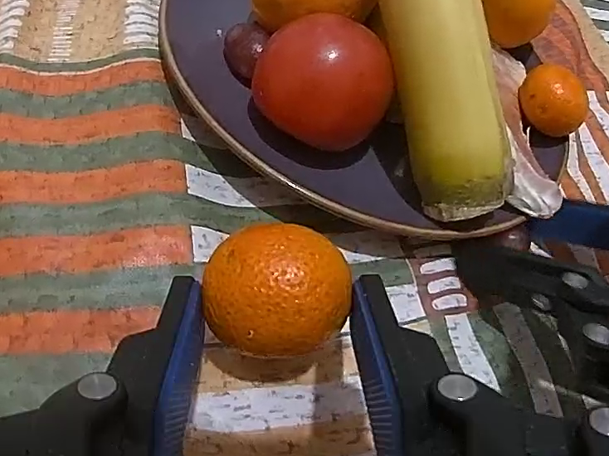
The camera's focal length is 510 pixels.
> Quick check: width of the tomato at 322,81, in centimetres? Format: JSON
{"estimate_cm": 4.5}
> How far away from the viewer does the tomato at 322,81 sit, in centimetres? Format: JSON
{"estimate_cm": 15.7}
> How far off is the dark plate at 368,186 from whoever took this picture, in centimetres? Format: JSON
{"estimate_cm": 17.5}
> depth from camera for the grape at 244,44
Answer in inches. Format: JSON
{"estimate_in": 7.7}
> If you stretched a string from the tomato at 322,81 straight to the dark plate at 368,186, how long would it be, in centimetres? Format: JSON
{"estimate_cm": 4.1}
